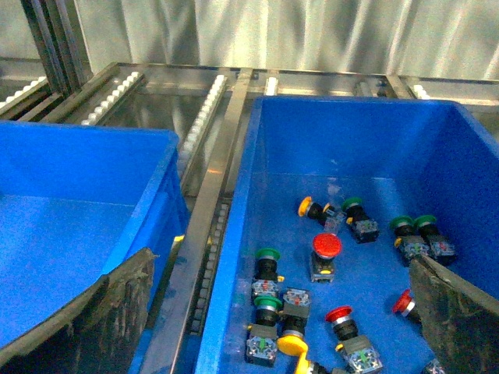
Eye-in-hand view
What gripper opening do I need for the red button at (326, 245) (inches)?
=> 1.6 inches.
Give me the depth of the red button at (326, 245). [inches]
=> 17.7 inches.
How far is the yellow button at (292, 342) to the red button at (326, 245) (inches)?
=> 5.7 inches.
